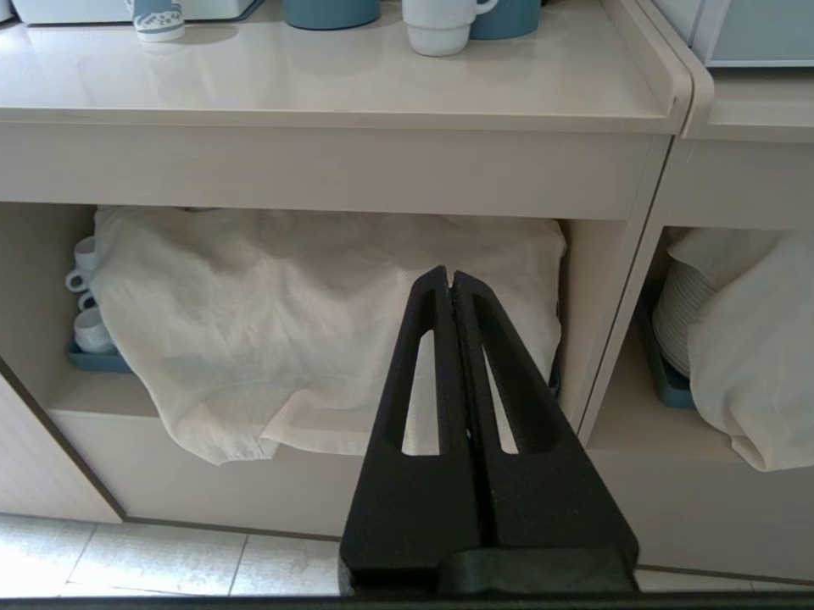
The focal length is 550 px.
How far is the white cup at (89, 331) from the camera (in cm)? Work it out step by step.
Real span ≈ 7.2 cm
Edge pixels: (81, 312), (99, 353)
Span in the image = sqrt((99 - 81)^2 + (353 - 312)^2) = 45 px
Distance = focal length * real span / span in the image = 550 * 7.2 / 45 = 88.0 cm
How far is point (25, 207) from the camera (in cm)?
80.9
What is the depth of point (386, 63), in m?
0.553
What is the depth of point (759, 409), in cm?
76.4
